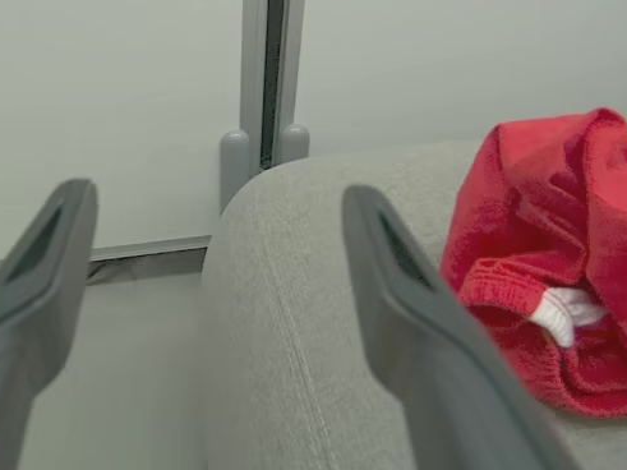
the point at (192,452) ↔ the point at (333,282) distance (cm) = 39
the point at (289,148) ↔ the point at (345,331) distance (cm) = 50
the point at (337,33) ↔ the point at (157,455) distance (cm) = 53
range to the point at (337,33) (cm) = 76
